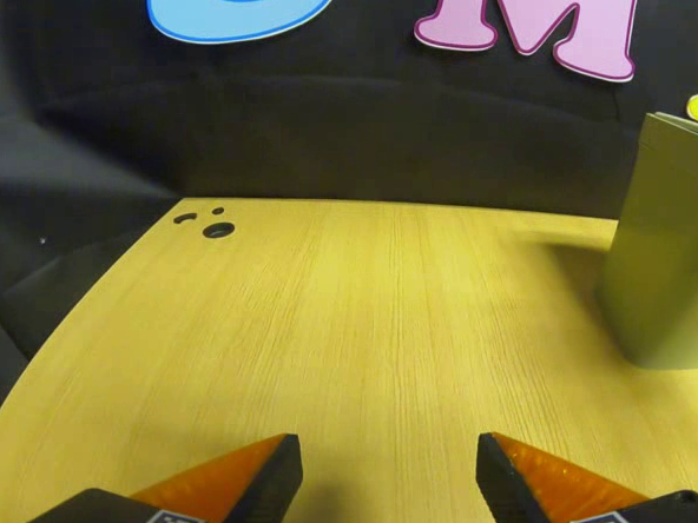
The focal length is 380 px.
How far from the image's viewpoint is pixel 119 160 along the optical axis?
610 mm

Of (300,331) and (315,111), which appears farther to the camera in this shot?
(315,111)

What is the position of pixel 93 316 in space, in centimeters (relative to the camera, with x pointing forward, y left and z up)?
(41.6, 34.1, -7.6)

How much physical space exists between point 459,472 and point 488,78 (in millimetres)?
558

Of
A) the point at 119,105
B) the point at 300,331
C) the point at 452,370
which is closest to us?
the point at 452,370

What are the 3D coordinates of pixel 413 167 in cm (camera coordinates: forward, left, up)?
(61.0, -10.3, 17.7)

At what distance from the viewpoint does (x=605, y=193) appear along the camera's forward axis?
582 mm

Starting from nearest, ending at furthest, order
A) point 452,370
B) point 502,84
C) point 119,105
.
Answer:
point 452,370, point 502,84, point 119,105

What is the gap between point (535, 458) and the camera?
0.355ft

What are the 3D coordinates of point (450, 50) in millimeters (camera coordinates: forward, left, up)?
(450, -131, 343)

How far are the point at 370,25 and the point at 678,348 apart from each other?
23.81 inches

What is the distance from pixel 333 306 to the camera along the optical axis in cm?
44.6

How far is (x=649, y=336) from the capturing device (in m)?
0.31

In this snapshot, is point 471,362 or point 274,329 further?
point 274,329

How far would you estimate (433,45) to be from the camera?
0.45 m

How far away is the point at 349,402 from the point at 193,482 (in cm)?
23.7

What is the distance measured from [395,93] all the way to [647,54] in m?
0.43

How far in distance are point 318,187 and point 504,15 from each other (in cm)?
44.3

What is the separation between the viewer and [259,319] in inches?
16.75

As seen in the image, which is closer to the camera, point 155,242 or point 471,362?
point 471,362

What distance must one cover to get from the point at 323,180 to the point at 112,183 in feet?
1.38

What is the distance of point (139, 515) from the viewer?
0.218ft

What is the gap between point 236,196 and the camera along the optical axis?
2.266 feet
